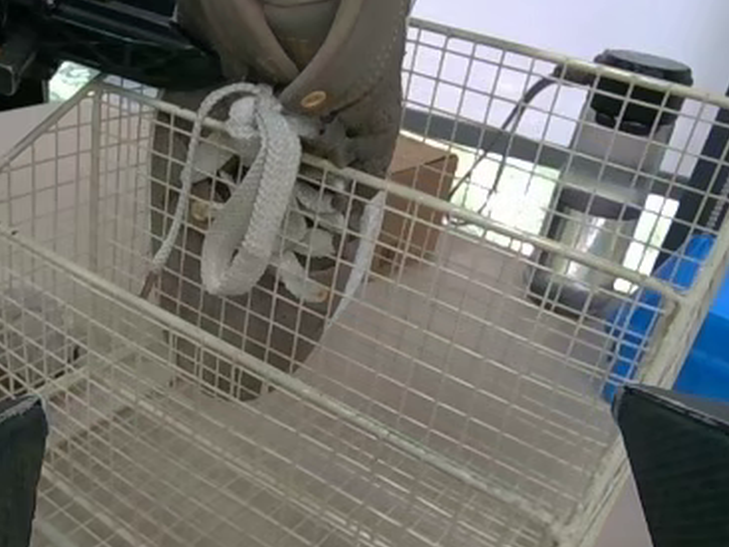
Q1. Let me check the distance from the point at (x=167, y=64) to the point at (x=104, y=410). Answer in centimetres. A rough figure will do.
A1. 19 centimetres

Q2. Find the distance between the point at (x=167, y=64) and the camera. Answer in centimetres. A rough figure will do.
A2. 27 centimetres

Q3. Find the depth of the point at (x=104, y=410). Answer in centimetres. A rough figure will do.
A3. 38 centimetres

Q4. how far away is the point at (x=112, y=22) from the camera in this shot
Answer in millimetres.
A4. 273 millimetres

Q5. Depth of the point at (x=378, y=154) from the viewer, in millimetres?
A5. 279 millimetres

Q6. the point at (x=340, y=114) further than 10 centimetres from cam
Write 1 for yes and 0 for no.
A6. 1

